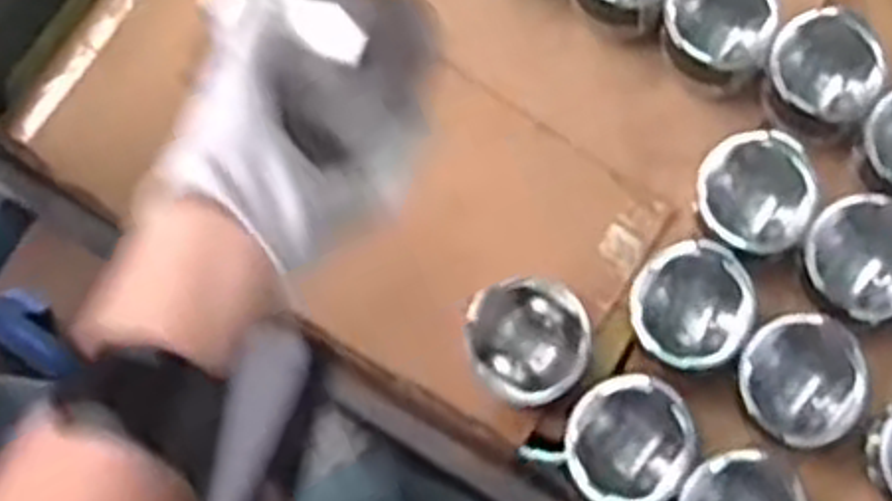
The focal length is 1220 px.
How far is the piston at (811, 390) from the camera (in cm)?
82.8
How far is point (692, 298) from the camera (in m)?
0.826
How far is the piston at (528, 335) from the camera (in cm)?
84.4
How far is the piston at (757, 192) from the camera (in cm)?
88.1
